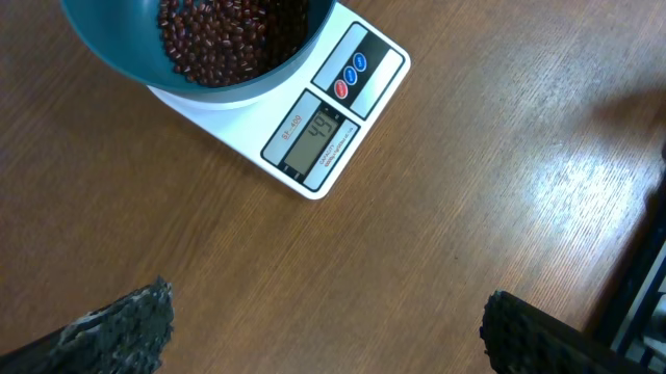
Must the end effector translate rightward to align with the scale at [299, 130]? (yes/no)
Answer: no
Side offset from my fingertips to the display?
Answer: left 0.9 cm
From the tips of the fingers, how far forward along the approach axis is the display?
Answer: 20.2 cm
Would the hand remain short of the scale following a 9 cm forward move along its axis? (yes/no)
Answer: yes
